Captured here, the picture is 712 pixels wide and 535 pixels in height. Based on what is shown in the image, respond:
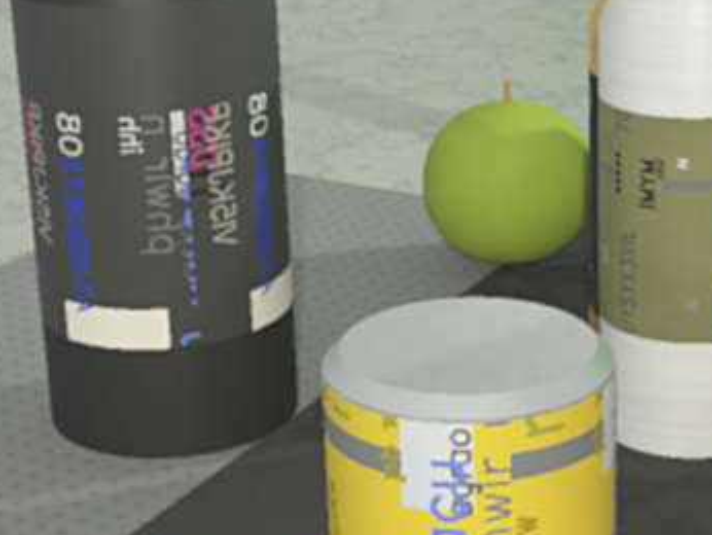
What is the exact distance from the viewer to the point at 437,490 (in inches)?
18.51

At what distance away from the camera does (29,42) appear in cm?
69.8

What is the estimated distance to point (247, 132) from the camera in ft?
2.319

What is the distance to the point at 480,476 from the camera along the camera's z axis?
0.468 metres

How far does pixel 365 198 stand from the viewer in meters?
0.985

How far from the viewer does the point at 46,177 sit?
712 millimetres
